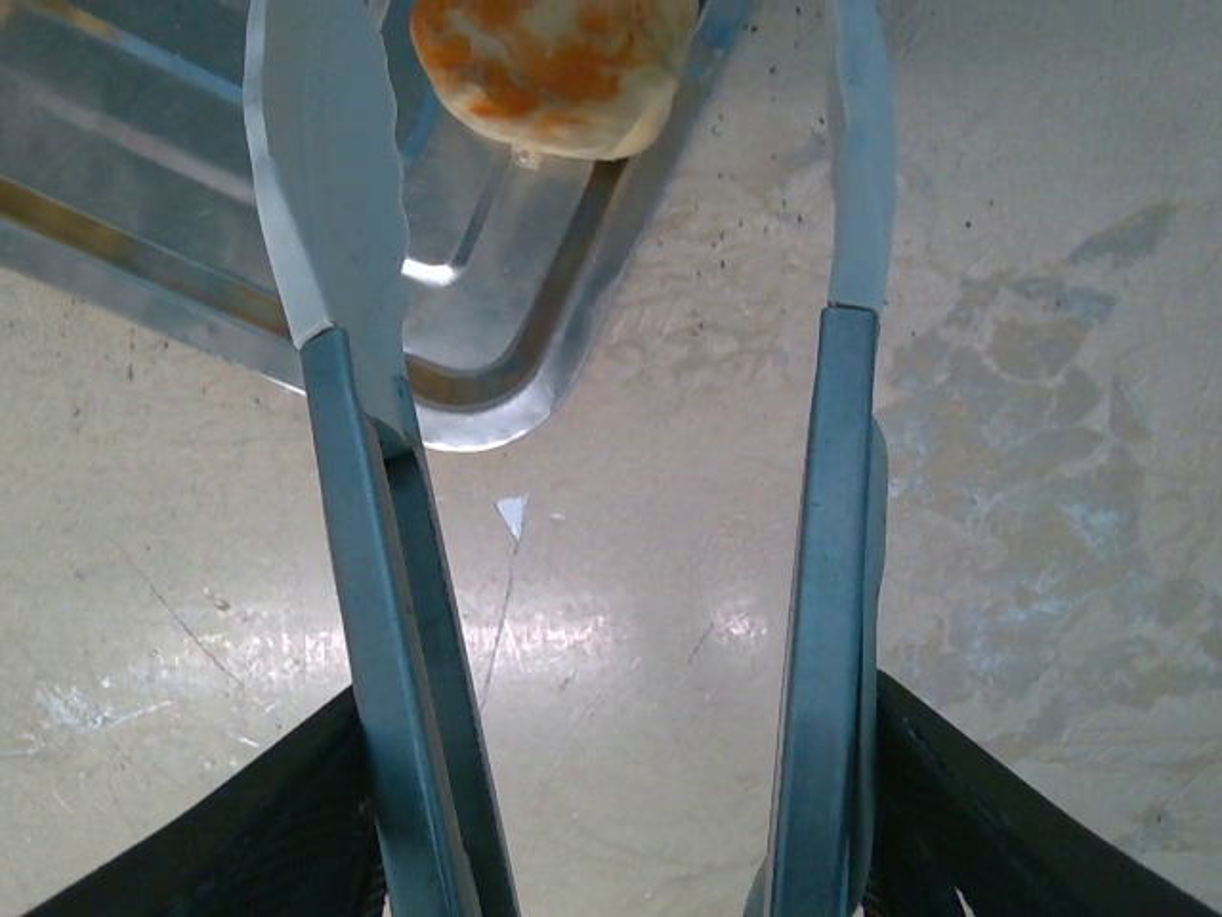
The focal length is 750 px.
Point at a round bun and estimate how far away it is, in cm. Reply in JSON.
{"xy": [556, 65], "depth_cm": 15.5}
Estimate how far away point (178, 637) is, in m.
0.240
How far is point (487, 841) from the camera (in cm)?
8.1
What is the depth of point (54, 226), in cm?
20.2
